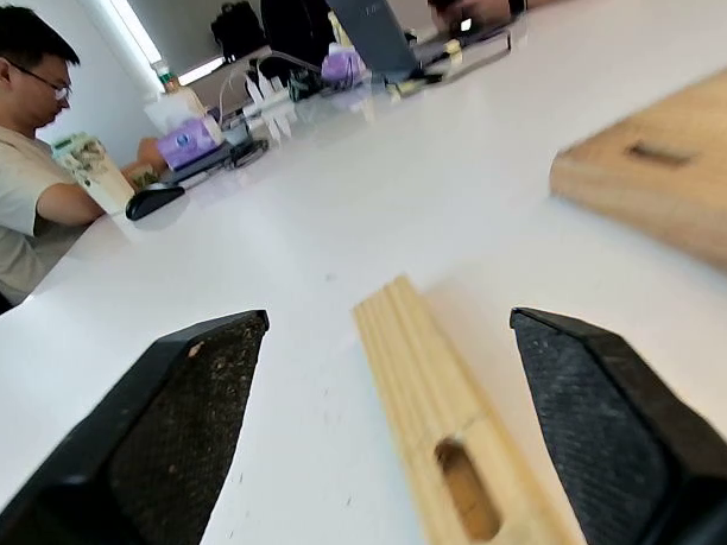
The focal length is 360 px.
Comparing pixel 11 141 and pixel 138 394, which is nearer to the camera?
pixel 138 394

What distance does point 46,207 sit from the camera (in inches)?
30.41

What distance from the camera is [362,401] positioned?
15.4 centimetres

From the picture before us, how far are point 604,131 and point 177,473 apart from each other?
10.97 inches

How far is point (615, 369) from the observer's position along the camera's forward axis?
0.059m

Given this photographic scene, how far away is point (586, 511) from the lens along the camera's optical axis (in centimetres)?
6.2

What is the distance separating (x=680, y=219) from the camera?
0.509 feet

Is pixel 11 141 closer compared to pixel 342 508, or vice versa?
pixel 342 508

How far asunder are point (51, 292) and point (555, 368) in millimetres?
573

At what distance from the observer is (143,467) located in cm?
5.4

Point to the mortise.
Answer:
(468, 493)

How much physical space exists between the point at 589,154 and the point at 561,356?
7.40 inches

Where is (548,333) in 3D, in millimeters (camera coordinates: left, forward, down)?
(-40, 77, 13)

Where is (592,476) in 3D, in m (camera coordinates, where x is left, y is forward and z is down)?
(-0.041, 0.061, 0.037)

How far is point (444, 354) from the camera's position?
14.5 cm

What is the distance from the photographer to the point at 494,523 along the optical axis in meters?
0.093

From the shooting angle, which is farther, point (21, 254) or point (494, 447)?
point (21, 254)
